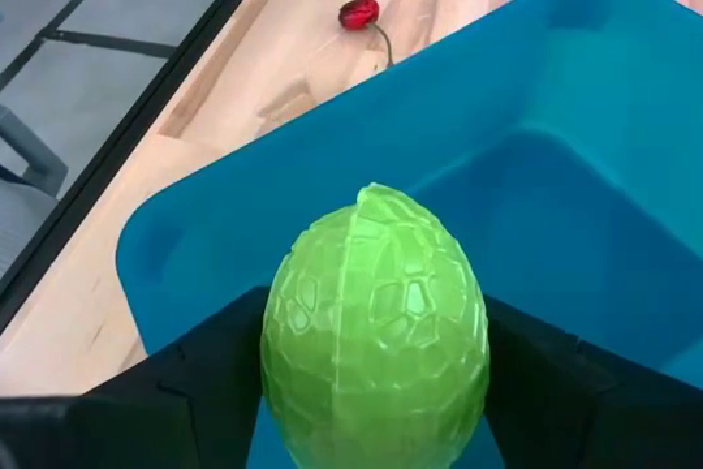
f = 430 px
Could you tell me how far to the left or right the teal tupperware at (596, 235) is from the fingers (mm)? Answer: Right 93 millimetres.
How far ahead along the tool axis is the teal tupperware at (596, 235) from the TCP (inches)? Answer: 2.3 inches.
